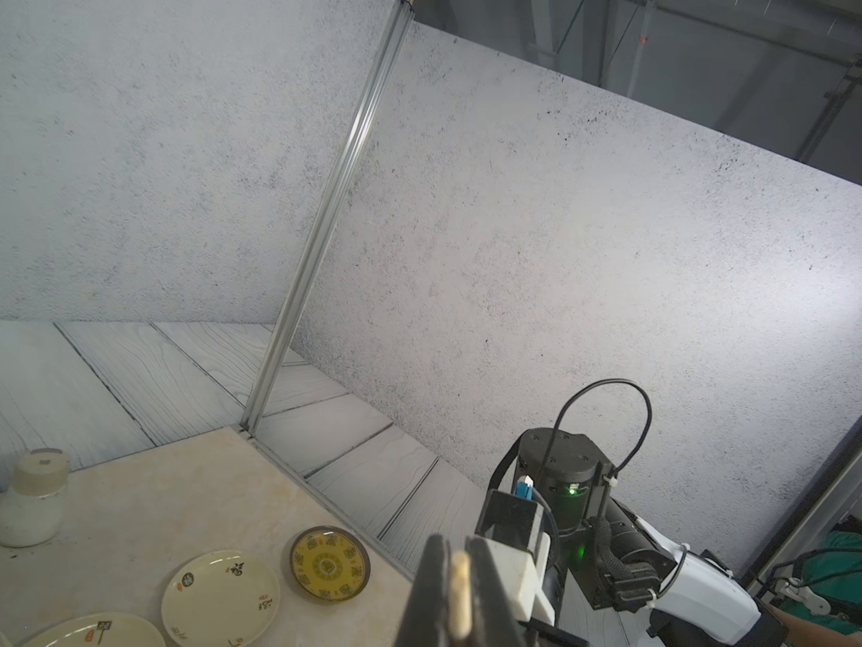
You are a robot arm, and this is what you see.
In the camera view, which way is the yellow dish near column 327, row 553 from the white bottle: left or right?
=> right
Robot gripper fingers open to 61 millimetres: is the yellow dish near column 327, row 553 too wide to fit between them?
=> yes
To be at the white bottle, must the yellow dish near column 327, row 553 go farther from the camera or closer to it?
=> closer
